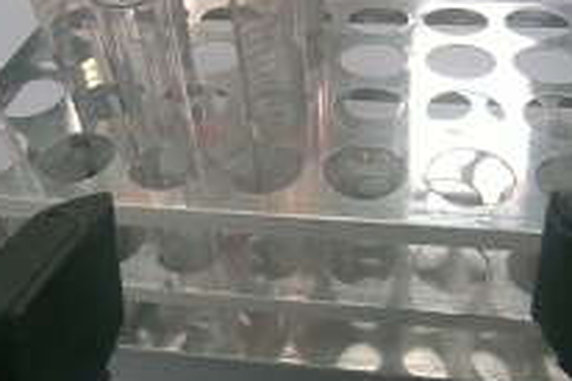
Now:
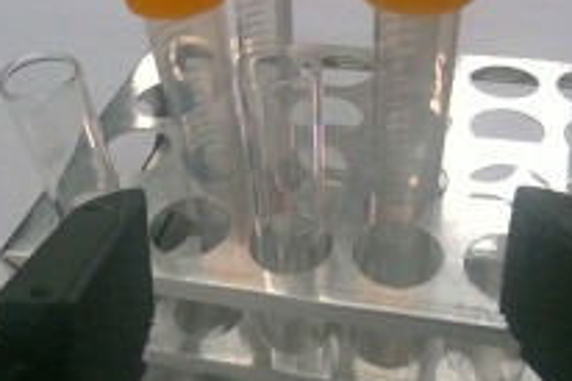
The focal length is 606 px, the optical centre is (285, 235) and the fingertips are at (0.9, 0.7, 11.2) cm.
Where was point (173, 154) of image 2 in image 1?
[65, 96]
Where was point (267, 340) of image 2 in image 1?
[169, 258]
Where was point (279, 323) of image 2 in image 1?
[170, 240]
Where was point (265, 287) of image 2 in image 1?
[152, 203]
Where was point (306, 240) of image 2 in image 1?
[184, 158]
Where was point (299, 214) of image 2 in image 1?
[177, 137]
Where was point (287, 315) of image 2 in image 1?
[183, 229]
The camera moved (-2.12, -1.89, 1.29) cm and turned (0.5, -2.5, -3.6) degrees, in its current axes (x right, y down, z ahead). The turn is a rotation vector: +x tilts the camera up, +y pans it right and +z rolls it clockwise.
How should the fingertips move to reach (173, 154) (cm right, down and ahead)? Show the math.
In image 1: (65, 96)
Lens distortion: small
Without the rotation = (65, 96) rotated by (-0.5, 2.5, 3.6) degrees = (104, 91)
Parallax in x = 104 − 173 = -69 px
Pixels from centre = 104 − 285 = -181 px
Depth = (focal length × move right − pixels from centre × move ahead) / parallax = (606 × (-2.12) − (-181) × 1.29) / (-69) = (-1284.72 − (-233.49)) / (-69) = -1051.23 / (-69) = 15.2 cm
Right of the camera = (x − centre x) × depth / focal length = (173 − 285) × 15.2 / 606 = -2.8 cm
Down from the camera = (y − centre y) × depth / focal length = (154 − 235) × 15.2 / 606 = -2.0 cm
Offset = (right, down, depth) − fingertips = (-2.8, -2.0, 15.2) − (0.9, 0.7, 11.2) = (-3.7, -2.7, 4.0) cm
Between the fingers? no
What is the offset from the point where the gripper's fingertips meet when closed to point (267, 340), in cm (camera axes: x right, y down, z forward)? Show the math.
In image 1: (169, 258)
Lens distortion: small
Without the rotation = (169, 258) rotated by (-0.5, 2.5, 3.6) degrees = (195, 257)
Parallax in y = 257 − 340 = -83 px
Pixels from centre = 257 − 235 = 22 px
Depth = (focal length × move down − pixels from centre × move ahead) / parallax = (606 × (-1.89) − 22 × 1.29) / (-83) = (-1145.34 − 28.38) / (-83) = -1173.72 / (-83) = 14.1 cm
Right of the camera = (x − centre x) × depth / focal length = (267 − 285) × 14.1 / 606 = -0.4 cm
Down from the camera = (y − centre y) × depth / focal length = (340 − 235) × 14.1 / 606 = 2.4 cm
Offset = (right, down, depth) − fingertips = (-0.4, 2.4, 14.1) − (0.9, 0.7, 11.2) = (-1.3, 1.7, 2.9) cm
Between the fingers? no
